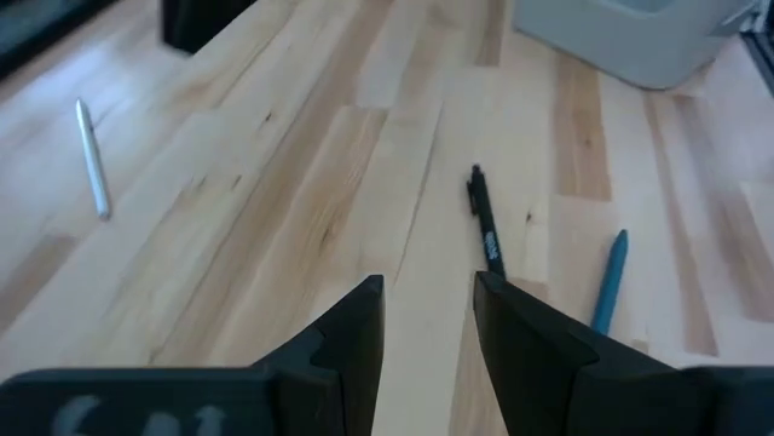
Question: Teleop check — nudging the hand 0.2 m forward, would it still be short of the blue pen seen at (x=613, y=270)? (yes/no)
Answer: No.

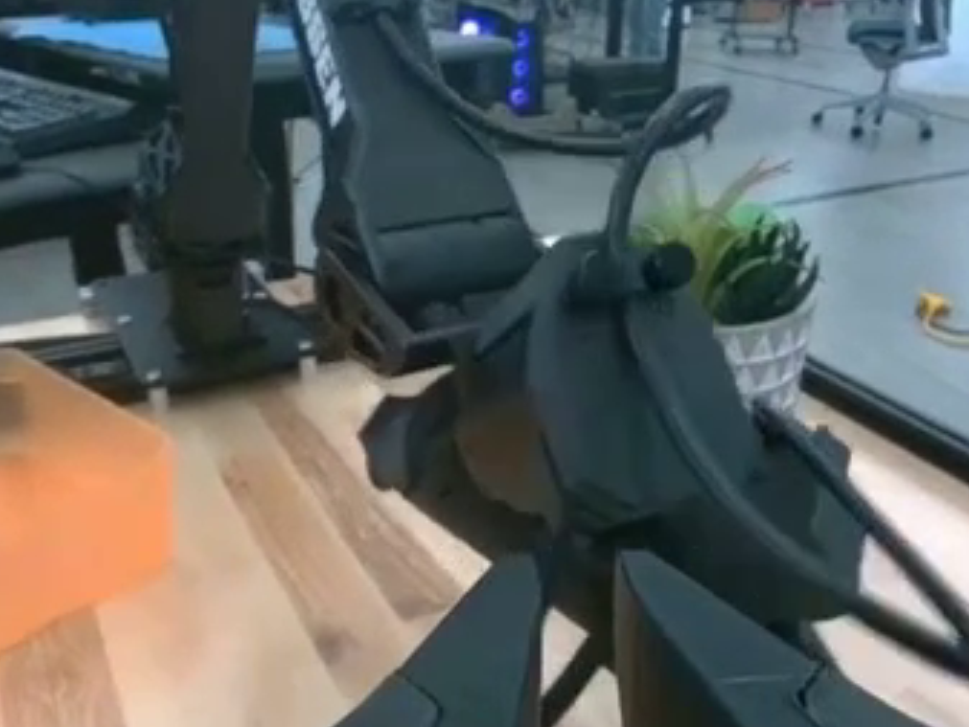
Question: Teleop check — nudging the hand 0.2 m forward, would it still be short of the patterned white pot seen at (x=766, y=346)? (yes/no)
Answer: Yes.

